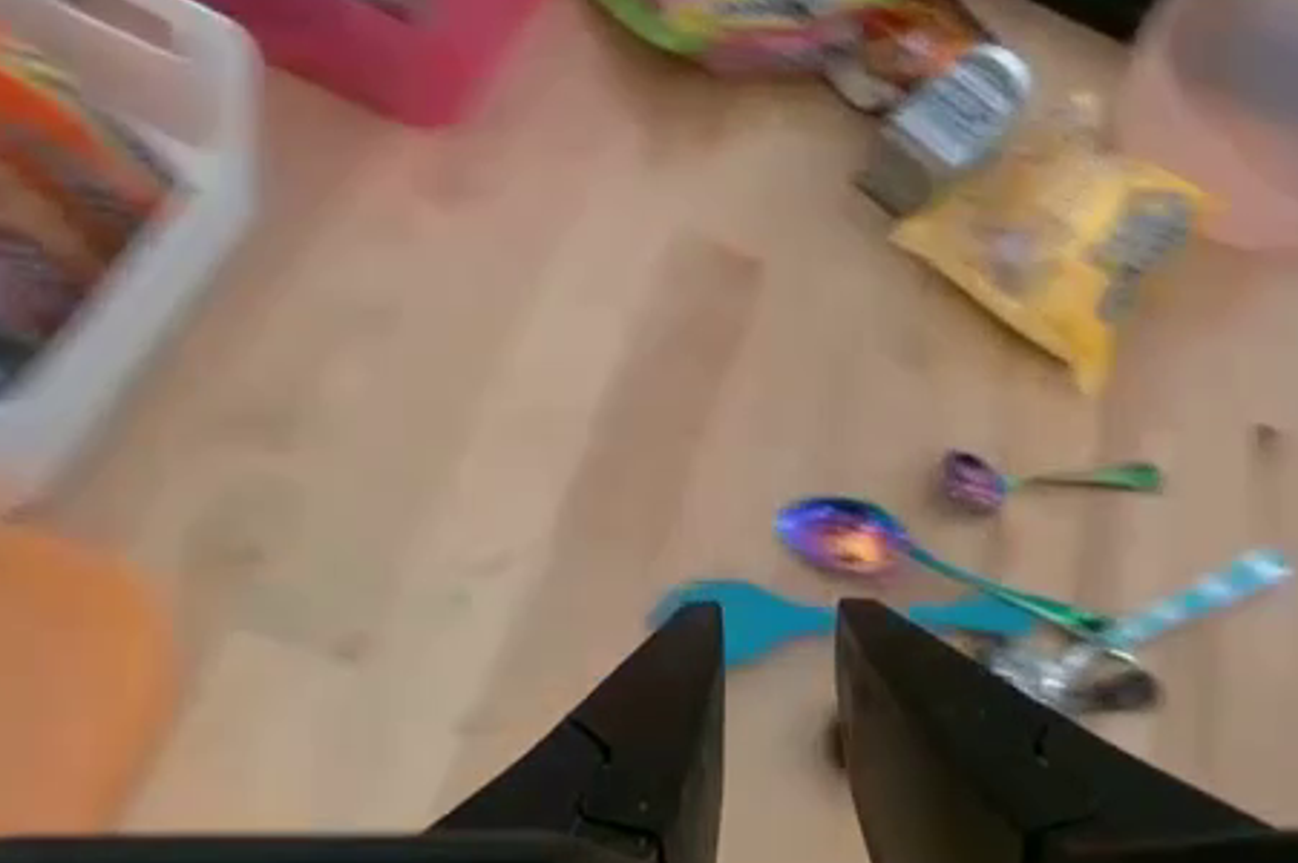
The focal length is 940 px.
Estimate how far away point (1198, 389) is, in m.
0.50
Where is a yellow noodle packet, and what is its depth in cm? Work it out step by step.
Location: (1060, 225)
Edge pixels: (996, 311), (1117, 157)
Size in pixels = √((1117 − 996)² + (311 − 157)²) = 196 px
Physical size ≈ 10.3 cm
Distance = focal length × physical size ÷ size in pixels = 940 × 10.3 ÷ 196 = 49.4 cm
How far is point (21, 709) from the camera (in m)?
0.31
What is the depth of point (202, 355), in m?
0.37
